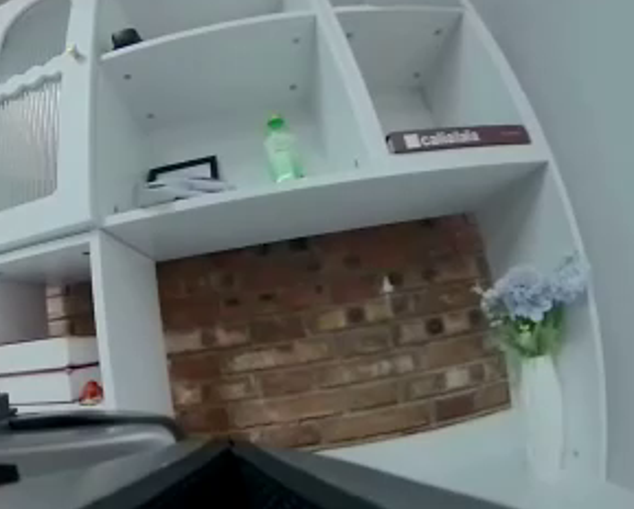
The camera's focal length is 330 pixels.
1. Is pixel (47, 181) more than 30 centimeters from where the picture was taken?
yep
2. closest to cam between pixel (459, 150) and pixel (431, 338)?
pixel (459, 150)
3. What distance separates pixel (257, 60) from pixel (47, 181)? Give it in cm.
43.5 centimeters
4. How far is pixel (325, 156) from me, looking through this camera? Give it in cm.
67.8 centimeters
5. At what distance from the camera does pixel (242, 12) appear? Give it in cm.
74.4 centimeters
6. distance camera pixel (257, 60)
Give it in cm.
58.3 centimeters
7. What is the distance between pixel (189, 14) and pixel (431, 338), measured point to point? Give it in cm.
96.2 centimeters
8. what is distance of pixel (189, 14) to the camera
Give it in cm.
69.8 centimeters
